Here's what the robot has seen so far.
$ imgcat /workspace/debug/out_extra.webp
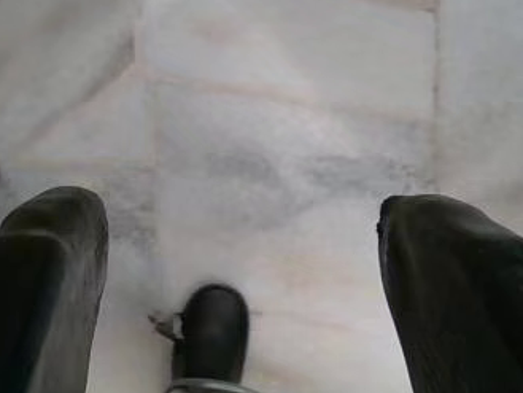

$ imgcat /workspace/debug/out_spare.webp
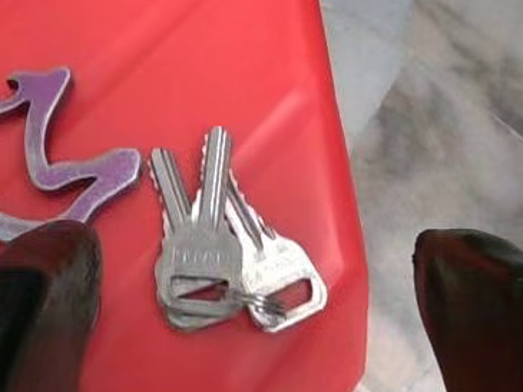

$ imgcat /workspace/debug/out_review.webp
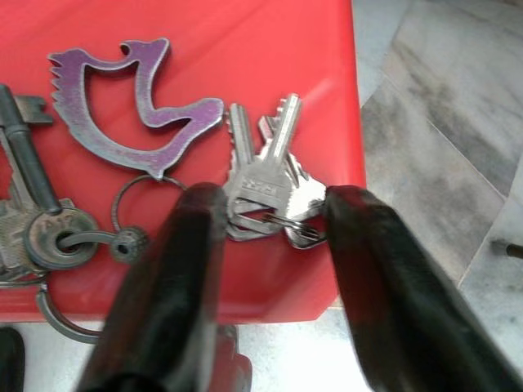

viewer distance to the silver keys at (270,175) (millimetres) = 106
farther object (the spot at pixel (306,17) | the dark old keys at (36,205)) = spot at pixel (306,17)
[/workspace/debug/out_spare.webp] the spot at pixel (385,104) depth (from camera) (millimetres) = 688
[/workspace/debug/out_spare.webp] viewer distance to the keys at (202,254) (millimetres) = 129
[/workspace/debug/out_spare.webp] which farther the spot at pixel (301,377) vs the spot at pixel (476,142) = spot at pixel (476,142)
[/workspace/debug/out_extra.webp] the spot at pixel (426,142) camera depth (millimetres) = 669
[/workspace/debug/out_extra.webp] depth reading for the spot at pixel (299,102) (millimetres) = 660
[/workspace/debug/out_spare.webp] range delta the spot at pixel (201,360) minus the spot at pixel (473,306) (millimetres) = 43
